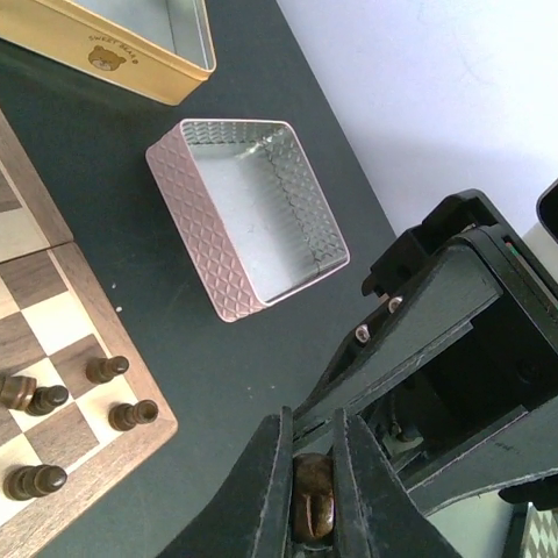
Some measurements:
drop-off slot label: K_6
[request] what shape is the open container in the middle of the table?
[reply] It's a rectangular box with rounded corners.
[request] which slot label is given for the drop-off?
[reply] K_6
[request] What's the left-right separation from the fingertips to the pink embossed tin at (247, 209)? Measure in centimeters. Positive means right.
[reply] -7.5
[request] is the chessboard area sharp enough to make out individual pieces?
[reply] Yes, it's a bit soft but the individual pieces are clear.
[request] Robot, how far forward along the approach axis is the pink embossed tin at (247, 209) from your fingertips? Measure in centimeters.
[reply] 39.1
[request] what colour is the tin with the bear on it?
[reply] Yellow
